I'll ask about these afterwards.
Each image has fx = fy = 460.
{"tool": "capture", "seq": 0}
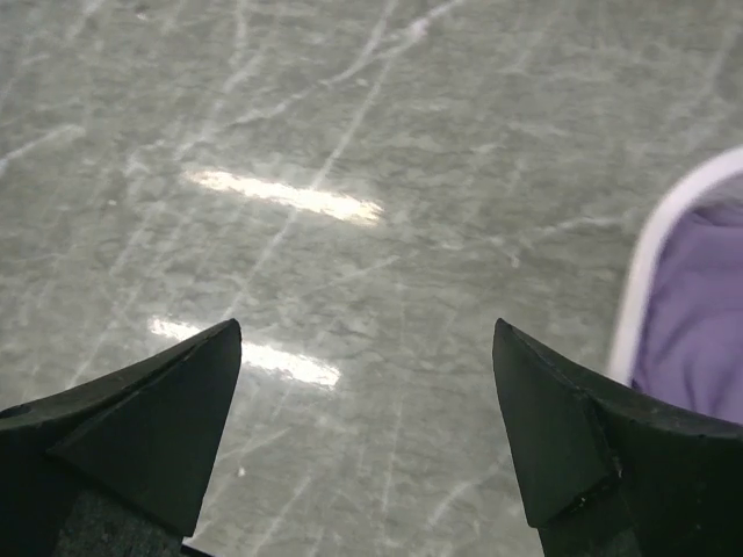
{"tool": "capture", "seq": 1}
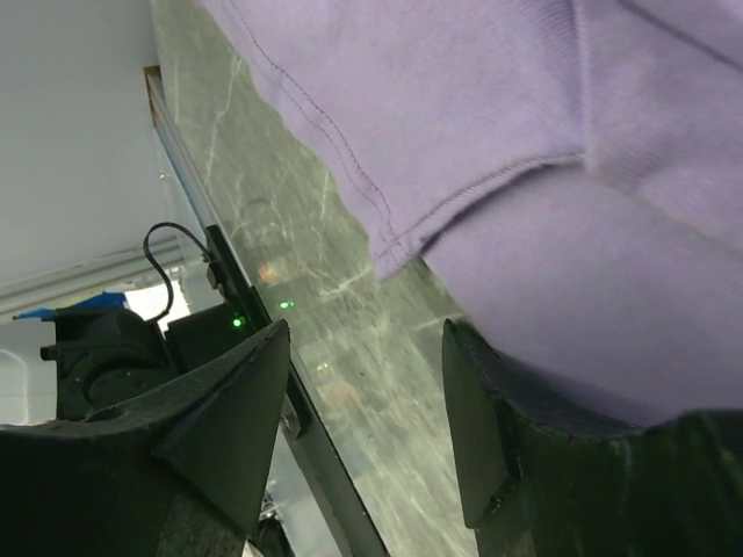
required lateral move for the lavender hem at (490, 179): Right
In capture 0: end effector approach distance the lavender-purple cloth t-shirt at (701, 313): 81 millimetres
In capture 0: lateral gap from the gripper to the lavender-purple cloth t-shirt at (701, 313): 203 millimetres right
